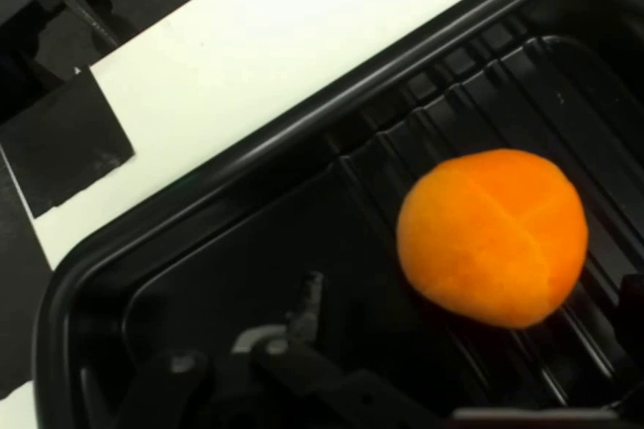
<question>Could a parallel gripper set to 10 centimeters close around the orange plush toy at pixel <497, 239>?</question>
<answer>yep</answer>
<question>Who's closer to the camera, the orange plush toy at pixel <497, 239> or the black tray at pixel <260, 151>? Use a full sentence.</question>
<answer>Between the orange plush toy at pixel <497, 239> and the black tray at pixel <260, 151>, the one more in the foreground is the orange plush toy.</answer>
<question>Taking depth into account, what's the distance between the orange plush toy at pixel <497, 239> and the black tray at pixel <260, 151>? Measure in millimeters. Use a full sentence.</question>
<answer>The orange plush toy at pixel <497, 239> and the black tray at pixel <260, 151> are 85 millimeters apart.</answer>
